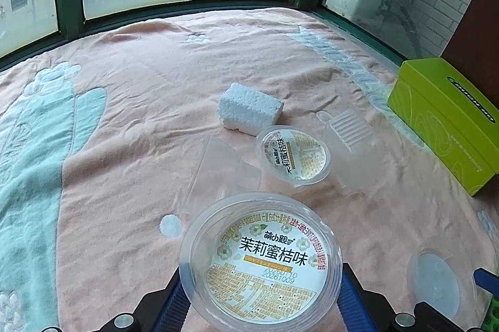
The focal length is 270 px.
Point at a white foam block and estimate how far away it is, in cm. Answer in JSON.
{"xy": [246, 109], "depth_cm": 27.3}
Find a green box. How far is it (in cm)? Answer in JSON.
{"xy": [469, 135], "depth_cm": 28.1}
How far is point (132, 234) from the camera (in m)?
0.199
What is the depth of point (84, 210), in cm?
19.9
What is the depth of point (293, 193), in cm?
25.1
